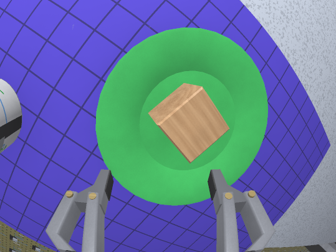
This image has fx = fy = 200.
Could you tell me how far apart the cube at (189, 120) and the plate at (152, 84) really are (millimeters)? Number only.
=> 52
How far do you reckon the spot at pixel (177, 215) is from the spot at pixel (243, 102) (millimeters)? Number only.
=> 156
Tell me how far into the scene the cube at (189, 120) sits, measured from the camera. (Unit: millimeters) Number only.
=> 143
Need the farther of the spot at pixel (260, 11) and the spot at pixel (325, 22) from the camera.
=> spot at pixel (325, 22)
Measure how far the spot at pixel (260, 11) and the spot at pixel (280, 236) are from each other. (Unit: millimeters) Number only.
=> 420
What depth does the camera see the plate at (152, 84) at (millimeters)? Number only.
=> 171
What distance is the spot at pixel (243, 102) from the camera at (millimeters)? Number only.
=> 197
